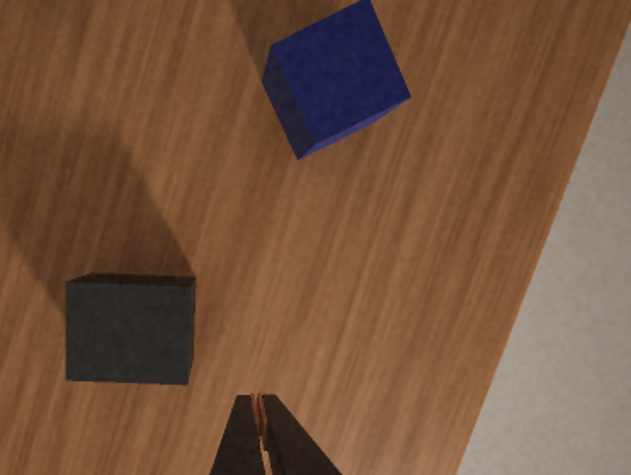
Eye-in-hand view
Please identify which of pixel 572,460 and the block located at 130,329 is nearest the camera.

The block located at 130,329, by the look of it.

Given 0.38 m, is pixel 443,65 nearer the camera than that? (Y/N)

Y

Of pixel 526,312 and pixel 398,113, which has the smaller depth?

Pixel 398,113 is closest.

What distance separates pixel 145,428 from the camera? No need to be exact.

0.18 m from the camera.

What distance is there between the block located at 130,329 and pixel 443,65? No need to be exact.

Estimated: 0.17 m.

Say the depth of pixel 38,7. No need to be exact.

Looks like 0.17 m.

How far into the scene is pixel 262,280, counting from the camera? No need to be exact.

It's 0.19 m away.

